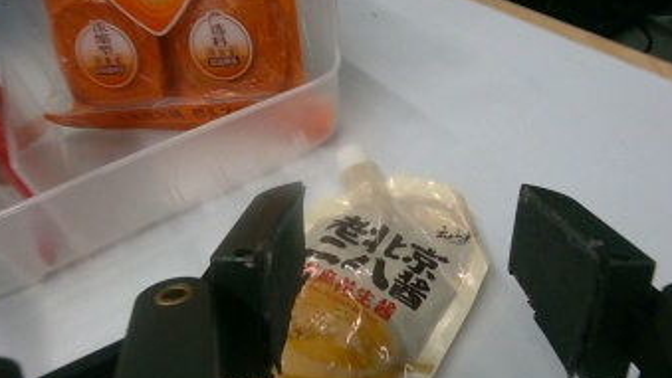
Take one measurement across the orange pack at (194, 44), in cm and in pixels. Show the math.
Actual size ≈ 14.1 cm
Edge pixels: (54, 44), (298, 44)
Size in the image = 298 − 54 = 244 px
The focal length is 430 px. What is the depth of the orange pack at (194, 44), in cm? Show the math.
Distance = focal length × actual size / size in the image = 430 × 14.1 / 244 = 24.8 cm
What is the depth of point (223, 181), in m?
0.239
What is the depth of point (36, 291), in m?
0.211
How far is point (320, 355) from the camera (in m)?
0.159
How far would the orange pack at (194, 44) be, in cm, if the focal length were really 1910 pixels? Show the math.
Distance = focal length × actual size / size in the image = 1910 × 14.1 / 244 = 110.4 cm
